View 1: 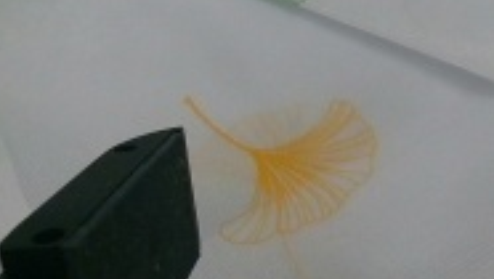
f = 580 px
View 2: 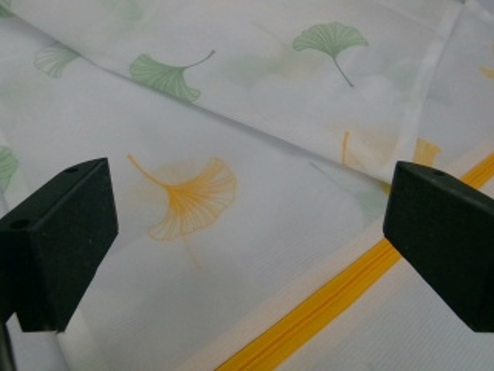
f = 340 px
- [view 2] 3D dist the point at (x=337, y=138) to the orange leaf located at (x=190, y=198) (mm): 96
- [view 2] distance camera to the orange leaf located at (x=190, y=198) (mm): 166
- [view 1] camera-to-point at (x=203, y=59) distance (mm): 195
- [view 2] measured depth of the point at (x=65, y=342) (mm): 122
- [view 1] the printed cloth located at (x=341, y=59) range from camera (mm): 189
